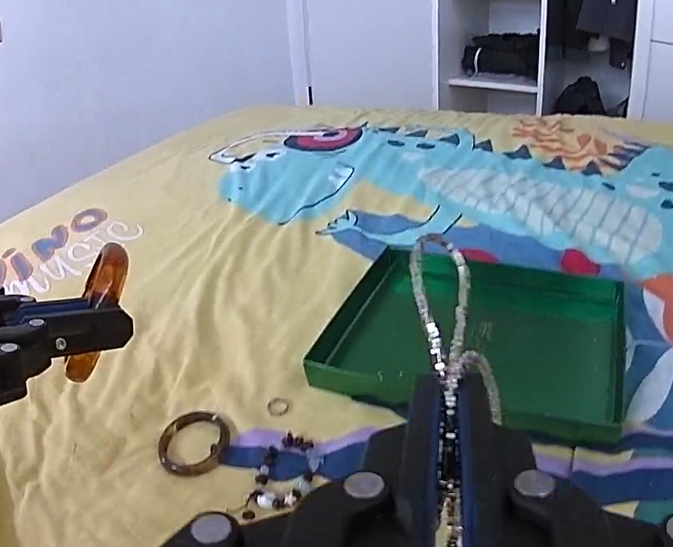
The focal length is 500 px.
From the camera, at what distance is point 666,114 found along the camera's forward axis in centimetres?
126.7

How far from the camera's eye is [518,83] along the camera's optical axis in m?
1.62

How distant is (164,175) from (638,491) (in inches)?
42.11

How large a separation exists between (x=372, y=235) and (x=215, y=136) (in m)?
0.79

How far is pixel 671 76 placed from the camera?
120.0 cm

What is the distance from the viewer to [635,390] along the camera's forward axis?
398mm

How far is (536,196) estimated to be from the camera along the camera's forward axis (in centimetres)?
75.4

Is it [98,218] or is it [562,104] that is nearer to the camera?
[98,218]

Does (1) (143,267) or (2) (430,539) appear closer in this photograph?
(2) (430,539)

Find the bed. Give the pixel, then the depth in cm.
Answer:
[173,294], 66.3 cm

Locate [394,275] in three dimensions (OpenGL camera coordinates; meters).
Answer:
(0.074, -0.003, -0.627)

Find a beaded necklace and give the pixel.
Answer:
(444, 309)

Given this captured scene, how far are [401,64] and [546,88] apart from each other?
0.96m

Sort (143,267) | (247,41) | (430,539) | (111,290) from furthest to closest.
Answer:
(247,41)
(143,267)
(111,290)
(430,539)

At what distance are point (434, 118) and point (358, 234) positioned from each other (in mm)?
656

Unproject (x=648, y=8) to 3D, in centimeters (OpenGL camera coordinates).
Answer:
(91.7, 83.2, -113.7)

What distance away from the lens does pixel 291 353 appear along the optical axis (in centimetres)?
53.6

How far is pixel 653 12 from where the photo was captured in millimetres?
1135

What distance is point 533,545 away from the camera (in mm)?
65

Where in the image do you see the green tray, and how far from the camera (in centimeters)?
(536, 358), 47.2 centimeters
